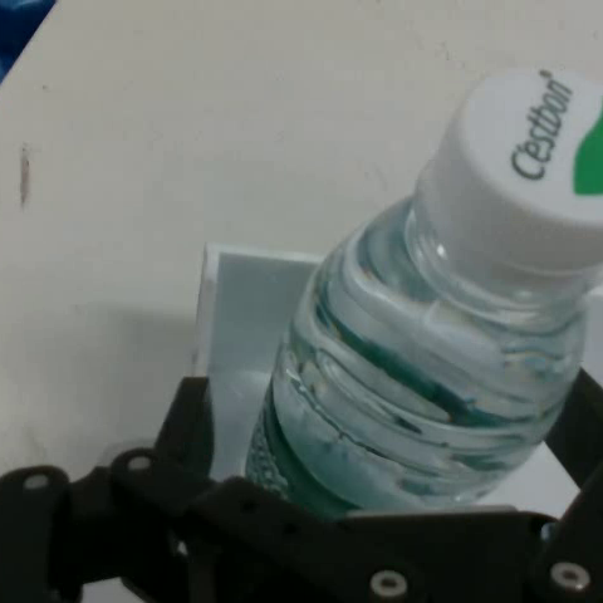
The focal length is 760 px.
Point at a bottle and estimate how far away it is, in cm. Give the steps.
Position in the image: (426, 367)
Edges: (341, 244), (581, 355)
Apparent size = sqrt((581 - 341)**2 + (355 - 244)**2) = 264 px
Real size ~ 4.8 cm
Depth = focal length * real size / apparent size = 760 * 4.8 / 264 = 13.8 cm
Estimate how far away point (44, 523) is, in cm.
11.8
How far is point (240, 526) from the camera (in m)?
0.11
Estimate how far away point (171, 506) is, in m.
0.12
